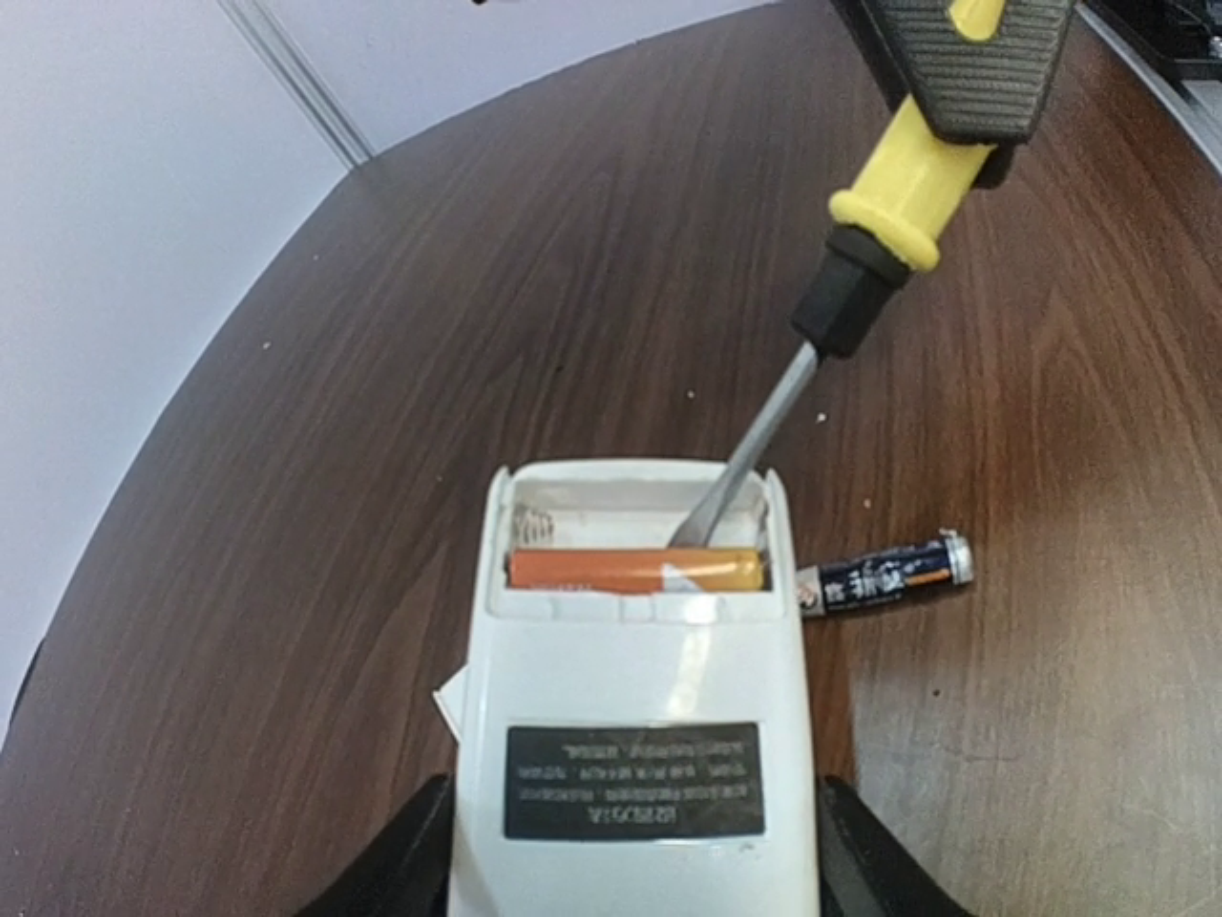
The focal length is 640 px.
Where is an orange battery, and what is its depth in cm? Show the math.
Location: (663, 568)
Endpoints: (510, 573), (762, 569)
Apparent size = √((762 - 510)² + (573 - 569)²) = 252 px
Actual size ≈ 4.3 cm
Distance from the camera = focal length × actual size / apparent size = 640 × 4.3 / 252 = 10.9 cm
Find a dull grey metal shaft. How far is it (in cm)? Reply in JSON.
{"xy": [701, 520], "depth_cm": 11.5}
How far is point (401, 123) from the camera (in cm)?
63.7
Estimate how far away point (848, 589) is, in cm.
12.9
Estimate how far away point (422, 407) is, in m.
0.255
